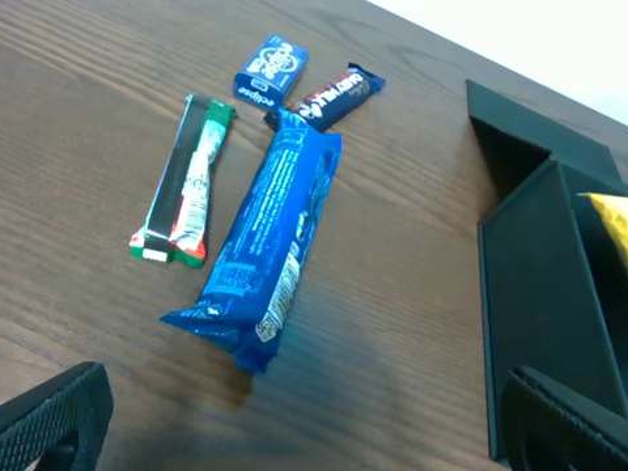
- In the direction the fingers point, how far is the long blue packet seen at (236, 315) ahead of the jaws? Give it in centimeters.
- 8.1 centimetres.
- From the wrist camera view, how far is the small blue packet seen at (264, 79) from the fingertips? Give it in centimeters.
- 27.7 centimetres.
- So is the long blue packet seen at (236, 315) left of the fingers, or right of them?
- Left.
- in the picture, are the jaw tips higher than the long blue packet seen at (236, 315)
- No.
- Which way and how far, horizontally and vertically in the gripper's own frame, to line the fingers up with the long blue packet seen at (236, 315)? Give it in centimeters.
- Left: 2.8 centimetres, down: 4.1 centimetres.
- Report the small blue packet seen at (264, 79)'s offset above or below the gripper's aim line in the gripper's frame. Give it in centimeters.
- Up: 3.8 centimetres.
